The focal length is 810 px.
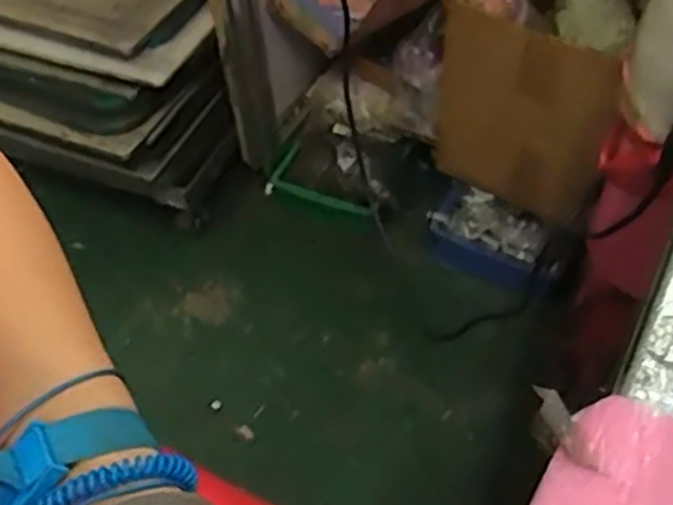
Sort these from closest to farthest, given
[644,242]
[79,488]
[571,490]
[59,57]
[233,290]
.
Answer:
1. [571,490]
2. [79,488]
3. [644,242]
4. [59,57]
5. [233,290]

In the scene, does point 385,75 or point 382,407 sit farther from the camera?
point 385,75

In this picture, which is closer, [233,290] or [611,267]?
[611,267]

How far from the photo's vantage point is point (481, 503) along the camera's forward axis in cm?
103.3

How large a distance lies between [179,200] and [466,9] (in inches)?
19.21

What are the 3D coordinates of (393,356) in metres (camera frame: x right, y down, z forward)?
(0.085, 0.151, 1.167)

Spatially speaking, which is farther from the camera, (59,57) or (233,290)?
(233,290)

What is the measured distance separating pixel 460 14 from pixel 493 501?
2.049ft

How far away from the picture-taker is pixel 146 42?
1.075 meters

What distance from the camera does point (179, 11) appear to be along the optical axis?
113.6 centimetres

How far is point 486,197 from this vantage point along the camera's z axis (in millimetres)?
1212

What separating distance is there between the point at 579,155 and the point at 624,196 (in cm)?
26.2

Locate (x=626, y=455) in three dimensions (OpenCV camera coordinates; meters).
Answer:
(0.088, 0.061, 0.237)

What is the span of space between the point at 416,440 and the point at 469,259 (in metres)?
0.284

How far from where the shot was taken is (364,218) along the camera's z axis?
1251 mm

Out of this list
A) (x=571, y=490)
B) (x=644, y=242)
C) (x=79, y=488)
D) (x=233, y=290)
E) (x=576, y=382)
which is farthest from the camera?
(x=233, y=290)

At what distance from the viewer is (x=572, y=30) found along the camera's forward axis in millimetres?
1124

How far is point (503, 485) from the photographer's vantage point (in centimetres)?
102.4

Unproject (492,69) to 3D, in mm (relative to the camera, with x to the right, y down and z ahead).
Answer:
(200, -233, 1023)

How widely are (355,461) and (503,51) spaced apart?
580mm

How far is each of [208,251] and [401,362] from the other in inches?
13.59

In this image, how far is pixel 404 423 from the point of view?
43.44 inches

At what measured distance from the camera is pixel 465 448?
1.058 metres
